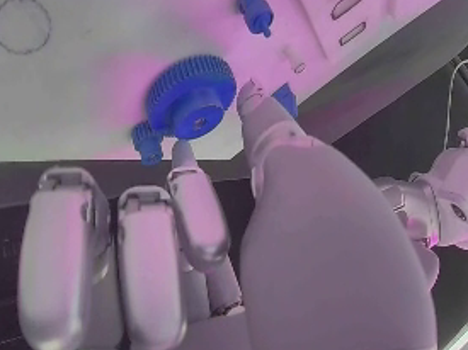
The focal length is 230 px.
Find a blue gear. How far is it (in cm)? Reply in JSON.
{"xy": [193, 94], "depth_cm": 13.0}
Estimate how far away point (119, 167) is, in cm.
19.0
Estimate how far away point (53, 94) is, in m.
0.09
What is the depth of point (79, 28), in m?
0.07
